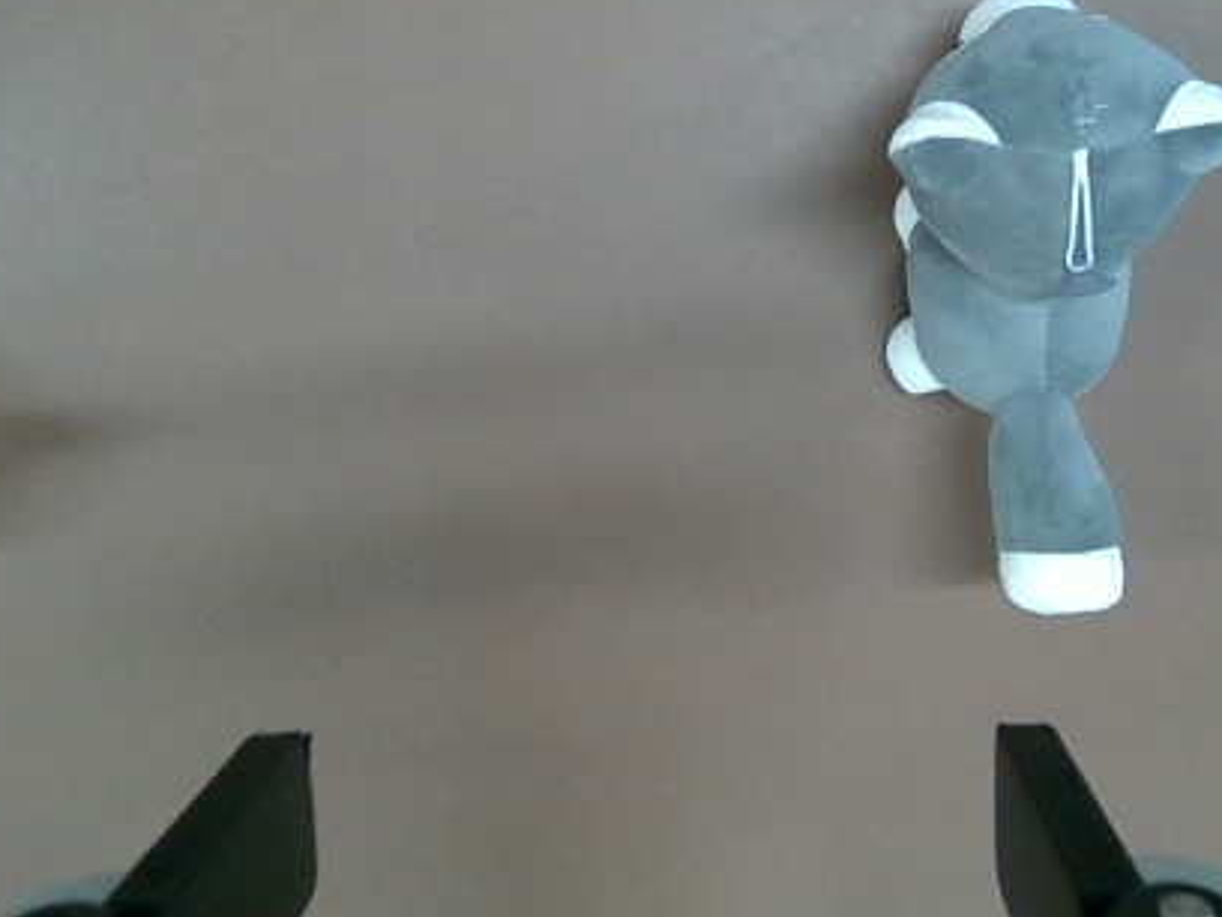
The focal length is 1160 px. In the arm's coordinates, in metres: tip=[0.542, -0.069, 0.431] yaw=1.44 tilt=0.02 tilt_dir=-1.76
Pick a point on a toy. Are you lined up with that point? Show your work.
Toy: pixel (1046, 148)
Spot straight below the gripper: (722, 344)
Error right in the image ≈ 0.126 m
Error up in the image ≈ 0.092 m
Image right, in the arm's axes = (cos(yaw), sin(yaw)) = (cos(1.44), sin(1.44)) = (0.130, 0.991)
Image up, in the arm's axes = (-sin(yaw), cos(yaw)) = (-0.991, 0.130)
Move = error right · image right + error up · image up = 0.126 · (0.130, 0.991) + 0.092 · (-0.991, 0.130) = (-0.075, 0.137) m
New position = tip + move = (0.542, -0.069) + (-0.075, 0.137) = (0.467, 0.068) m
Distance to move = √((-0.075)² + 0.137²) = 0.156 m
Lined up (within 0.02 m)? 0.156 ≥ 0.02, so no
